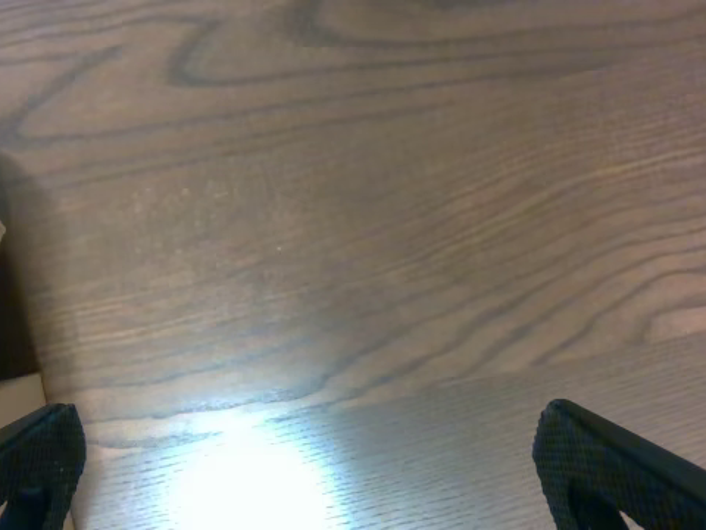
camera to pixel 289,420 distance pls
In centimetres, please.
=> ~33.7 cm
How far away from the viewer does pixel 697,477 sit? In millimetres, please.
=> ~67 mm
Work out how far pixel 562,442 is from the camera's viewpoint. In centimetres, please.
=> ~9.0 cm
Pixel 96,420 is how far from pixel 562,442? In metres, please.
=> ~0.339 m
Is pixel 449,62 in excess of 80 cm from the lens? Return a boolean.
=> false
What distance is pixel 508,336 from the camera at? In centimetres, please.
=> ~34.4 cm
